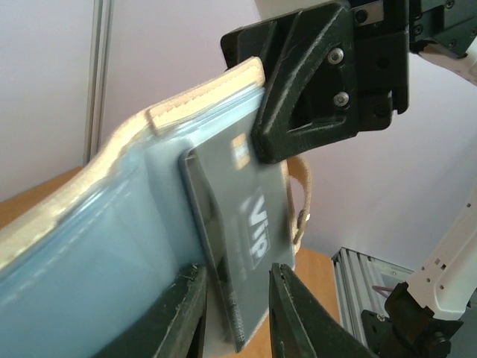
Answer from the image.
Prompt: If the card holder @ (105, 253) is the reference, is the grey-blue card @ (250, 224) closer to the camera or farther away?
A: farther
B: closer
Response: A

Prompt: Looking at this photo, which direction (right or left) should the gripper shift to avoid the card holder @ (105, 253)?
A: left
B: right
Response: B

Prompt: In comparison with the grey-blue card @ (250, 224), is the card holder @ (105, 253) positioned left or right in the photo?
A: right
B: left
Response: B

